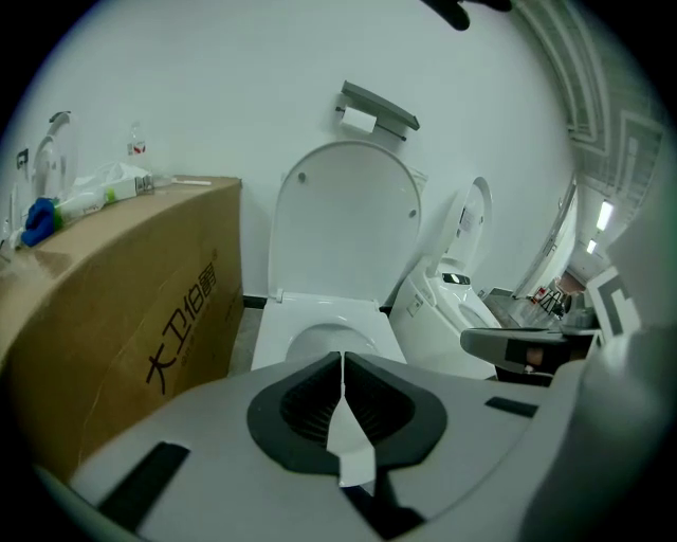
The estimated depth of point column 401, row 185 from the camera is 32.9 cm.
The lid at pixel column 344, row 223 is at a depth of 35.2 cm.
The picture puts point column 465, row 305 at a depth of 65.2 cm.
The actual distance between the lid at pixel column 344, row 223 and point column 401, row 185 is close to 16.1 cm.
